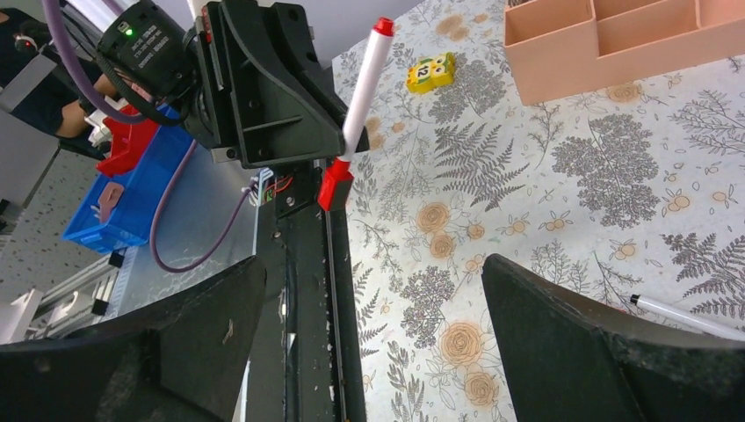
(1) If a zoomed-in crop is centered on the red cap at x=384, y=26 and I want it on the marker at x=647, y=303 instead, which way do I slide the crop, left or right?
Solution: Right.
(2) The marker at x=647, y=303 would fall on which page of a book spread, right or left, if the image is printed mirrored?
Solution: Left.
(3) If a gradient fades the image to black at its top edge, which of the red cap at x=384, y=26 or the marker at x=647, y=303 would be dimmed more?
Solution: The red cap.
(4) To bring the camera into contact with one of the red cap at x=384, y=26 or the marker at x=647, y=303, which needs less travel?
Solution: The red cap.
